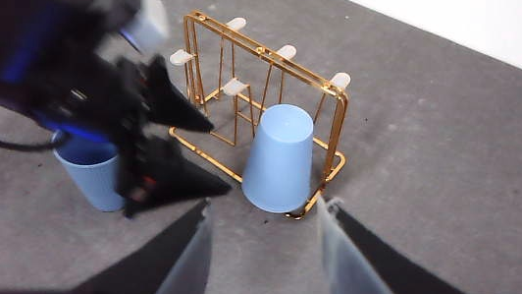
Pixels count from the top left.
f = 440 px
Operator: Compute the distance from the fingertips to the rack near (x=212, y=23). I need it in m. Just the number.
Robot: 0.430
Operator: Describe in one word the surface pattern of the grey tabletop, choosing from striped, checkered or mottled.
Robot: Mottled
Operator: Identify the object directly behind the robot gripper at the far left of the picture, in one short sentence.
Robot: It is a blue cup.
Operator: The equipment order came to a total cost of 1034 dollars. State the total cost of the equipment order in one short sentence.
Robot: The equipment order cost 1034 dollars.
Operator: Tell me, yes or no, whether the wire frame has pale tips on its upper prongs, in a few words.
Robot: Yes, it has pale tips.
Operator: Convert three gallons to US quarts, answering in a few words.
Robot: 12 US quarts
